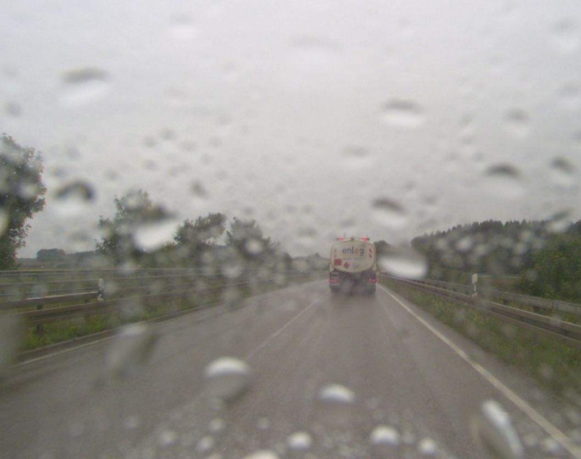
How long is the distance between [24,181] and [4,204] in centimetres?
112

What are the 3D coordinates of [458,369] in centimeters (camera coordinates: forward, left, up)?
(724, -241, -197)

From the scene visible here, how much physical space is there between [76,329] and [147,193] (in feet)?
71.4

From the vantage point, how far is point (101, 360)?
547 inches

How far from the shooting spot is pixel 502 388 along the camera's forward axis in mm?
6031

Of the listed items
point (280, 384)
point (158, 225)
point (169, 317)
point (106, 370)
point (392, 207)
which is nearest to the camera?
point (280, 384)

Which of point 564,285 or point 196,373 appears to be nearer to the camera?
point 196,373

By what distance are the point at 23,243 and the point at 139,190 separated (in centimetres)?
983

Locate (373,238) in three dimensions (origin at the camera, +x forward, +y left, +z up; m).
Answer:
(27.19, -4.39, -0.49)

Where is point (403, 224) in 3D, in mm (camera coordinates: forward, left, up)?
(26904, -5902, 211)

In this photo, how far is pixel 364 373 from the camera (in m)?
7.14

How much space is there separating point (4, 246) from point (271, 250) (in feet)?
173

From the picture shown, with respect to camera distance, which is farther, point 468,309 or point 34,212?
point 34,212

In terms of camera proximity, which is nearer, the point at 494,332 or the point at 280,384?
the point at 280,384

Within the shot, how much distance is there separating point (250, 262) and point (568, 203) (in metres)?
56.8

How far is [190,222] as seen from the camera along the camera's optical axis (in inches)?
1732

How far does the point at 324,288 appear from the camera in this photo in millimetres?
27301

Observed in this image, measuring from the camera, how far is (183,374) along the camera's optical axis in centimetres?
768

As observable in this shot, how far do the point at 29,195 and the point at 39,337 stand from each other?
37.9ft

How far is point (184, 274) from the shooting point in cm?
3246

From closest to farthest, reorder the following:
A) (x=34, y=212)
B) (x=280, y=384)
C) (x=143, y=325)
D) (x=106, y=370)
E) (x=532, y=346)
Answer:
(x=280, y=384) < (x=532, y=346) < (x=106, y=370) < (x=143, y=325) < (x=34, y=212)

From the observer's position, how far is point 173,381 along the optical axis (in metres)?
7.02

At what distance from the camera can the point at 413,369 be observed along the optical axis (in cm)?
730
